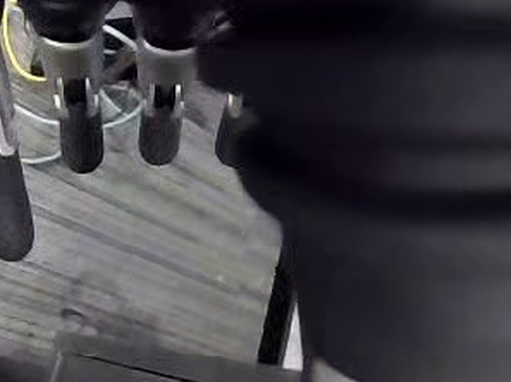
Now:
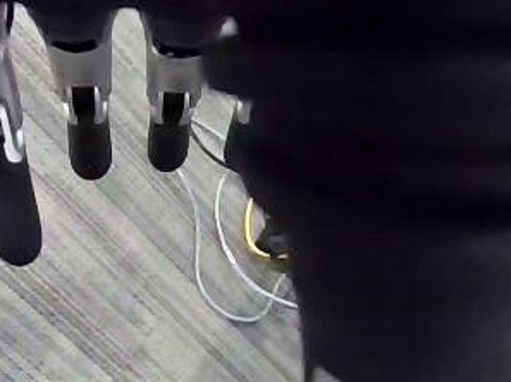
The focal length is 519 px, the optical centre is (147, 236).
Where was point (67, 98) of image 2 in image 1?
moved
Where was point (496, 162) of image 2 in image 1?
on the gripper
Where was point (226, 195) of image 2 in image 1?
out of view
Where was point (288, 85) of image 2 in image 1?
on the gripper
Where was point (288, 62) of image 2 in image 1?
on the gripper
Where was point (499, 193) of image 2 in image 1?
on the gripper
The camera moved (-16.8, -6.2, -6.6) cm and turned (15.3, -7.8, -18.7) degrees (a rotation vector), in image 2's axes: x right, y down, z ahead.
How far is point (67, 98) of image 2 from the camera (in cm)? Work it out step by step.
In image 1: it moved, so can't triangulate
Depth by eye ≈ 15.7 cm
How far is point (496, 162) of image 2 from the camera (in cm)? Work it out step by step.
In image 1: it moves with the camera, so can't triangulate
Depth by eye ≈ 5.4 cm
